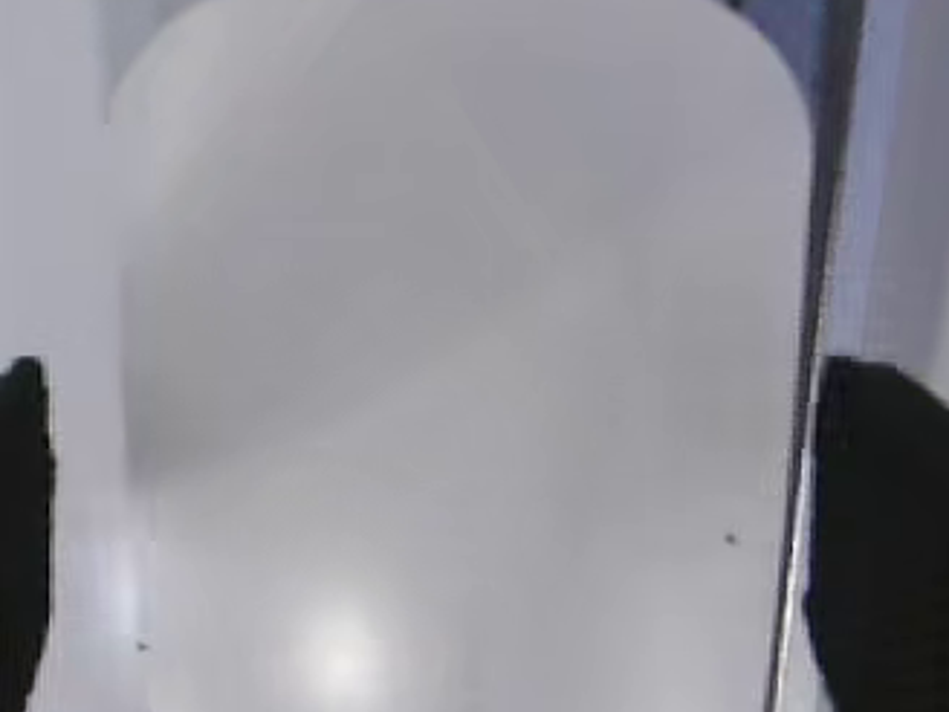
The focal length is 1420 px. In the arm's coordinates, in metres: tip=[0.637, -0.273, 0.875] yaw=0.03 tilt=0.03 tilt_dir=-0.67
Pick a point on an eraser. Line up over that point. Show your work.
Eraser: at (464, 163)
Spot straight below the gripper: (423, 404)
Error right in the picture ≈ 0.004 m
Error up in the picture ≈ 0.023 m
Picture right, in the arm's axes = (cos(yaw), sin(yaw)) = (cos(0.03), sin(0.03)) = (1.000, 0.030)
Picture up, in the arm's axes = (-sin(yaw), cos(yaw)) = (-0.030, 1.000)
Move = error right · picture right + error up · picture up = 0.004 · (1.000, 0.030) + 0.023 · (-0.030, 1.000) = (0.003, 0.023) m
Target = tip + move = (0.637, -0.273) + (0.003, 0.023) = (0.640, -0.250) m
Length of the move = √(0.003² + 0.023²) = 0.023 m
Already lined up (within 0.02 m)? 0.023 ≥ 0.02, so no
